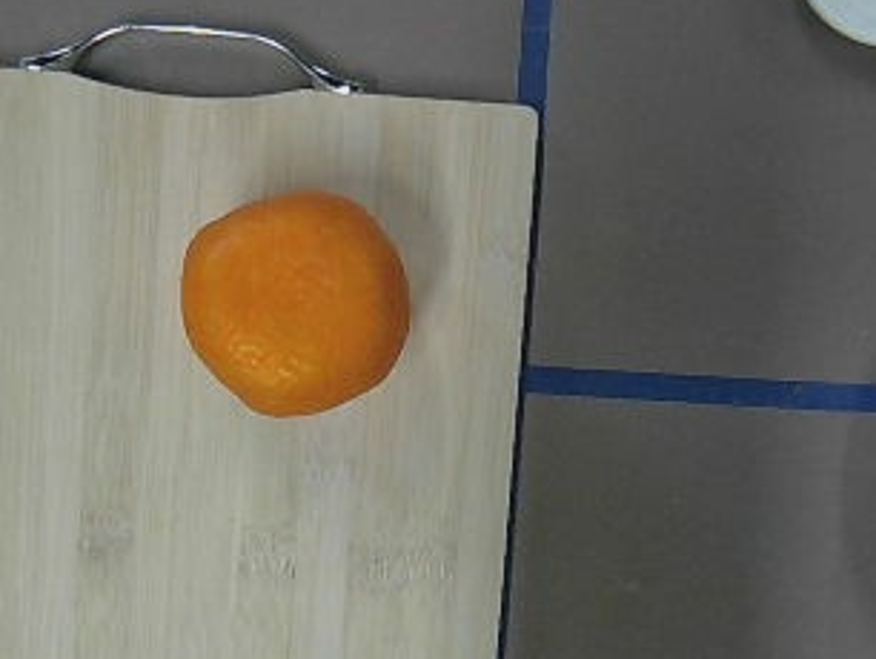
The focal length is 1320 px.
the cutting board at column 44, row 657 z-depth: 0.48 m
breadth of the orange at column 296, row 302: 0.07 m
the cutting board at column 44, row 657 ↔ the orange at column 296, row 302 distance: 0.17 m
